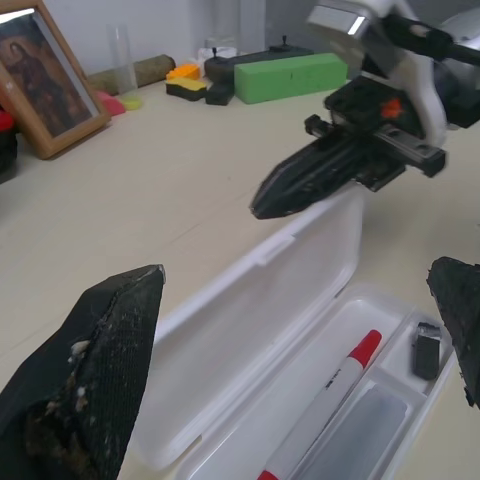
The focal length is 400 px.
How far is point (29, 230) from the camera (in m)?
0.40
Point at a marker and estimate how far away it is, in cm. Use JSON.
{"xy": [309, 427], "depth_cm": 23.6}
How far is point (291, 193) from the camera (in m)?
0.23
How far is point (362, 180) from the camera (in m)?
0.25
